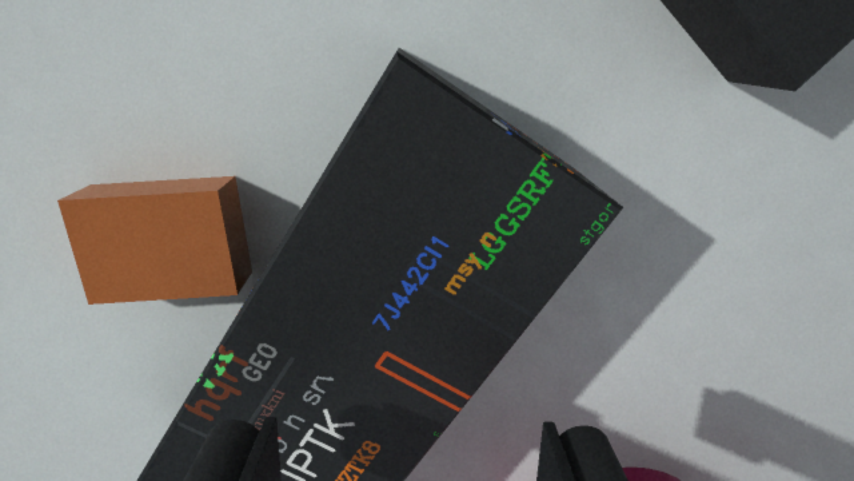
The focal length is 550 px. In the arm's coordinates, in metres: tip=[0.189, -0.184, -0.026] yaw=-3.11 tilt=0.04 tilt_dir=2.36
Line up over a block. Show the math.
Block: at (158, 239)
Spot straight below the gripper: (409, 396)
Error right in the image ~ -0.055 m
Error up in the image ~ 0.026 m
Image right, in the arm's axes = (cos(yaw), sin(yaw)) = (cos(-3.11), sin(-3.11)) = (-1.000, -0.032)
Image up, in the arm's axes = (-sin(yaw), cos(yaw)) = (0.032, -1.000)
Move = error right * image right + error up * image up = -0.055 * (-1.000, -0.032) + 0.026 * (0.032, -1.000) = (0.056, -0.024) m
Goal = tip + move = (0.189, -0.184) + (0.056, -0.024) = (0.245, -0.208) m
Length of the move = sqrt(0.056**2 + (-0.024)**2) = 0.061 m
Lined up to begin with (within 0.02 m)? 0.061 >= 0.02, so no
